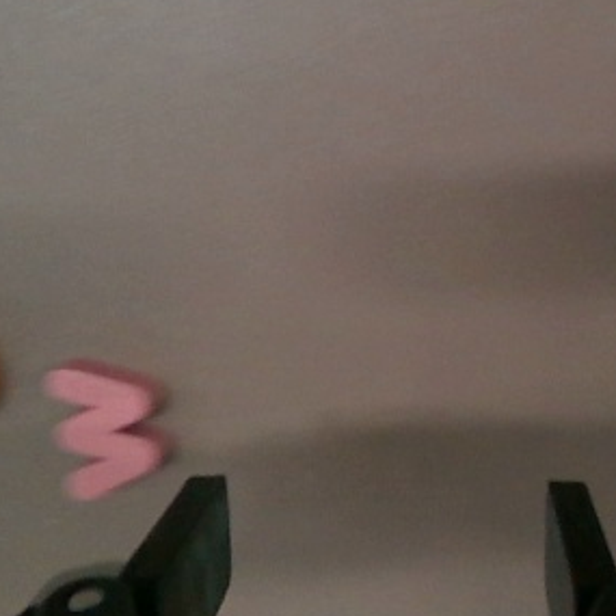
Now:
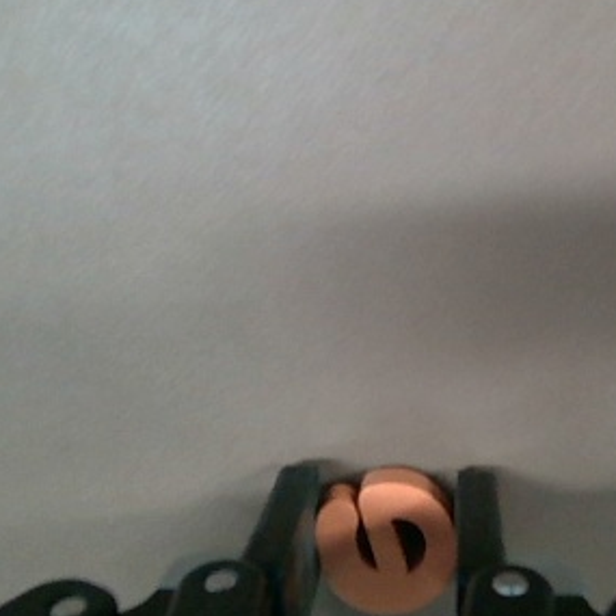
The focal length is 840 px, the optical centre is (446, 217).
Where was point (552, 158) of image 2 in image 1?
[94, 70]
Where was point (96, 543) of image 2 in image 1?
out of view
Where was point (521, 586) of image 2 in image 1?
on the gripper
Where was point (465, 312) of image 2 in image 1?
[32, 182]
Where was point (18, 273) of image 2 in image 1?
out of view
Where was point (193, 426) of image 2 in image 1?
out of view
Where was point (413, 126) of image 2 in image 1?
out of view
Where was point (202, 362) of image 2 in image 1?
out of view
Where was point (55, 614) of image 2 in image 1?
on the gripper
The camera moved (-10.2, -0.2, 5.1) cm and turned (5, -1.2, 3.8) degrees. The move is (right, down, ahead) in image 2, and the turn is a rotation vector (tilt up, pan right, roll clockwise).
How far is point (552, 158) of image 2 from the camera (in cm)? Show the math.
In image 1: (94, 70)
Lens distortion: small
Without the rotation = (94, 70) rotated by (-5, 1.2, -3.8) degrees = (112, 168)
Parallax in x = 112 - 552 = -440 px
Pixels from centre = 112 - 446 = -334 px
Depth = (focal length * move right - pixels from centre * move ahead) / parallax = (840 * (-10.2) - (-334) * 5.1) / (-440) = (-8568 - (-1703.4)) / (-440) = -6864.6 / (-440) = 15.6 cm
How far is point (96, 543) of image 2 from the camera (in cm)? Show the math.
In image 1: out of view, so can't triangulate
Estimated depth ≈ 16.5 cm
